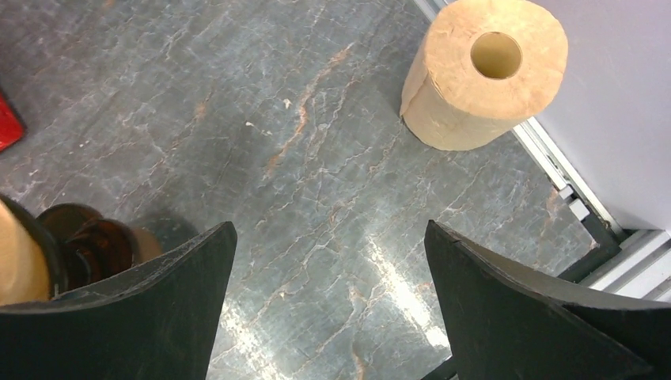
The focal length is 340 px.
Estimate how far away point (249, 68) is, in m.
0.380
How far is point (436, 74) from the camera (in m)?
0.267
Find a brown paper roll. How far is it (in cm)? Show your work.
Position in the image: (483, 81)
Edges: (421, 46), (547, 104)
Size in the image = √((547 - 421)² + (104 - 46)²) = 139 px
Physical size ≈ 10.9 cm
Depth = focal length · physical size / size in the image = 340 · 10.9 / 139 = 26.7 cm
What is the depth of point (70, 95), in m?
0.376
